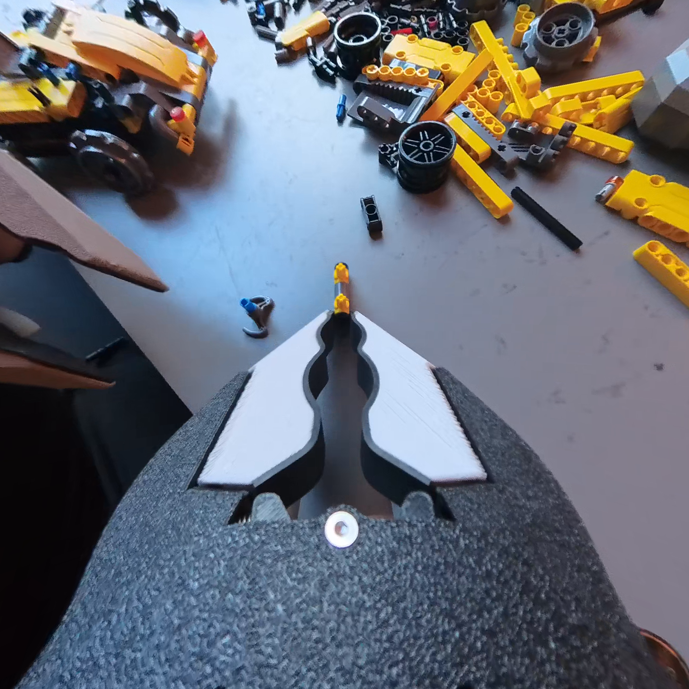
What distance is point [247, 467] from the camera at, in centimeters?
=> Approx. 6.6 centimeters.
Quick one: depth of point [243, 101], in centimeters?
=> Approx. 20.8 centimeters.
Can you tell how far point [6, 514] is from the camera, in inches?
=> Approx. 7.2 inches.
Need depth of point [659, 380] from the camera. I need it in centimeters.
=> Approx. 13.1 centimeters.
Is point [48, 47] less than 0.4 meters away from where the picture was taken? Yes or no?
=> Yes.
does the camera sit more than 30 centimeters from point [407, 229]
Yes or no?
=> No.
